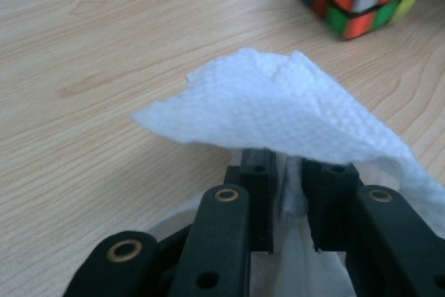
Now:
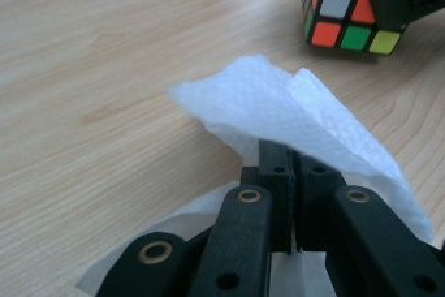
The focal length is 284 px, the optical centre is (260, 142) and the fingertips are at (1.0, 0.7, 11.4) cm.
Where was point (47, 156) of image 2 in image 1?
[19, 132]
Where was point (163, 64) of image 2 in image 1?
[150, 35]
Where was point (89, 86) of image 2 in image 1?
[67, 57]
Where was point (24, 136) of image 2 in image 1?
out of view
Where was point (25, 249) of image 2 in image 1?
out of view
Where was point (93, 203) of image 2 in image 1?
[71, 184]
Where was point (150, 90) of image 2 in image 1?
[135, 62]
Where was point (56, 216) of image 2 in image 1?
[29, 198]
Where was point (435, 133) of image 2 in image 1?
[442, 111]
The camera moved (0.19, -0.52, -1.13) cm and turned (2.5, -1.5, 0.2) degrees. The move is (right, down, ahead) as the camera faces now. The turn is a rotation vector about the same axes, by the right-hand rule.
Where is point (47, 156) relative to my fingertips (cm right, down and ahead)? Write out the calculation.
Match in image 1: (19, 132)
Lens distortion: small
With the camera's turn undone = (19, 132) rotated by (-2.5, 1.5, -0.2) degrees = (32, 145)
Disparity in x = 32 - 47 = -15 px
Pixels from centre = 32 - 260 = -228 px
Depth = (focal length * move right - pixels from centre * move ahead) / disparity = (284 * 0.19 - (-228) * (-1.13)) / (-15) = (53.96 - 257.64) / (-15) = -203.68 / (-15) = 13.6 cm
Right of the camera = (x - centre x) * depth / focal length = (47 - 260) * 13.6 / 284 = -10.2 cm
Down from the camera = (y - centre y) * depth / focal length = (156 - 142) * 13.6 / 284 = 0.7 cm
From the fingertips = (right, down, depth) - fingertips = (-10.2, 0.7, 13.6) - (1.0, 0.7, 11.4) = (-11.2, 0.0, 2.2) cm
Between the fingers? no
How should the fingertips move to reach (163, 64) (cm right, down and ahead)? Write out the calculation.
Match in image 1: (150, 35)
Lens distortion: small
With the camera's turn undone = (150, 35) rotated by (-2.5, 1.5, -0.2) degrees = (160, 50)
Disparity in y = 50 - 64 = -14 px
Pixels from centre = 50 - 142 = -92 px
Depth = (focal length * move down - pixels from centre * move ahead) / disparity = (284 * (-0.52) - (-92) * (-1.13)) / (-14) = (-147.68 - 103.96) / (-14) = -251.64 / (-14) = 18.0 cm
Right of the camera = (x - centre x) * depth / focal length = (163 - 260) * 18.0 / 284 = -6.1 cm
Down from the camera = (y - centre y) * depth / focal length = (64 - 142) * 18.0 / 284 = -4.9 cm
From the fingertips = (right, down, depth) - fingertips = (-6.1, -4.9, 18.0) - (1.0, 0.7, 11.4) = (-7.1, -5.6, 6.6) cm
Between the fingers? no
